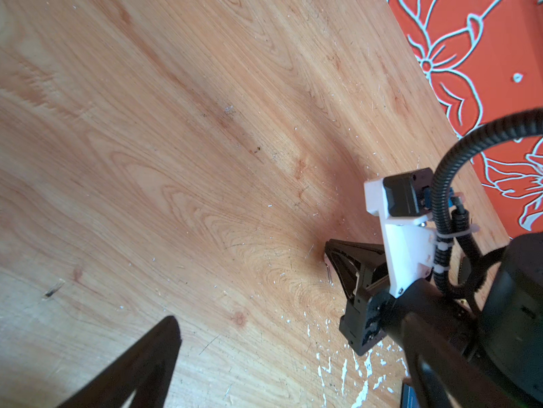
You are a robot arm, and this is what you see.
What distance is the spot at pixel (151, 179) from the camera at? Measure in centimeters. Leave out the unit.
20.2
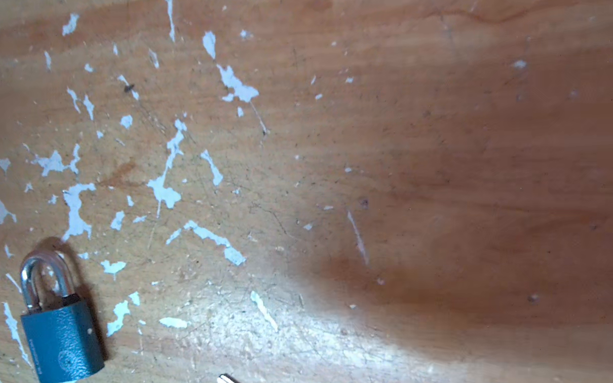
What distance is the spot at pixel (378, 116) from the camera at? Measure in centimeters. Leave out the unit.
13.0
